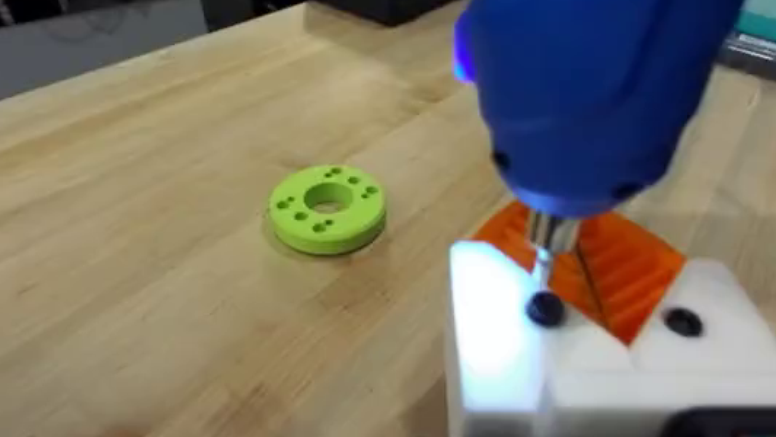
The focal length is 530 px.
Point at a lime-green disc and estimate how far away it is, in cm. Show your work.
Pixel: (329, 198)
Edge pixels: (268, 210), (385, 210)
Span in pixels = 385 - 268 = 117 px
True span ≈ 8.6 cm
Distance = focal length * true span / span in pixels = 530 * 8.6 / 117 = 39.0 cm
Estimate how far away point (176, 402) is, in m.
0.294
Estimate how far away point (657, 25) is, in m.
0.079
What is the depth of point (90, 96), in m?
0.536
